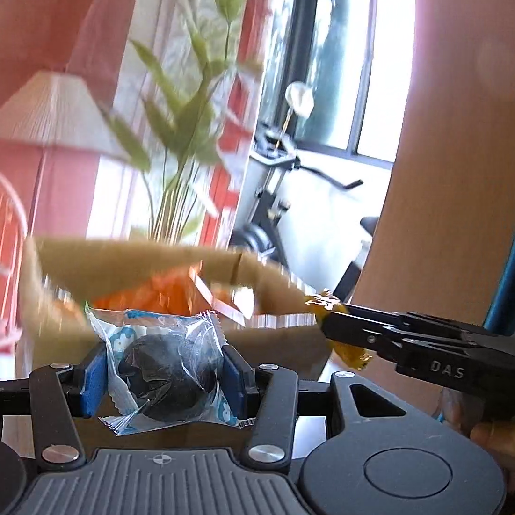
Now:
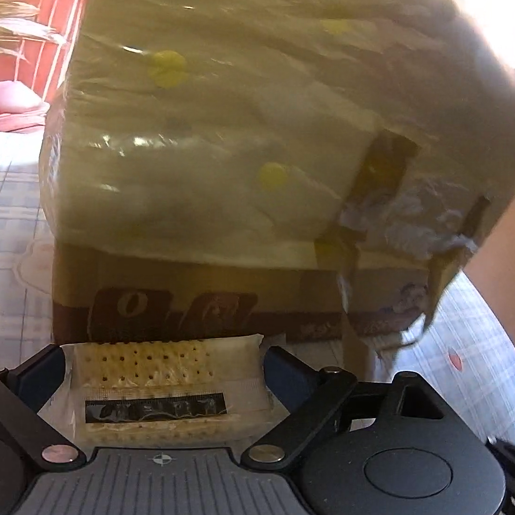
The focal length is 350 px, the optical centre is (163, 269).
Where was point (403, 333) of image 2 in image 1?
hidden
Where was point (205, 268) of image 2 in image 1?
hidden
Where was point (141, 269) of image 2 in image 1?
hidden
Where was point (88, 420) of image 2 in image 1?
out of view
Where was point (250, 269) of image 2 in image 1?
hidden
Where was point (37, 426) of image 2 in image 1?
on the gripper
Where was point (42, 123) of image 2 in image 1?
[3, 334]
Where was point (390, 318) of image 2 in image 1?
hidden
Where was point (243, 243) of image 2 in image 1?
hidden
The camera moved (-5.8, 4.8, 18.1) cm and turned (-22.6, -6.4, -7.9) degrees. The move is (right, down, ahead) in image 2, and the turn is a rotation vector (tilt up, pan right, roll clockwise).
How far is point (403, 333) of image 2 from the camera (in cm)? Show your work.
Same point in image 1: hidden, so can't triangulate
Depth: about 25.9 cm
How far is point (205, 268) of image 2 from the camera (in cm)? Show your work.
Same point in image 1: hidden, so can't triangulate
Depth: about 14.0 cm
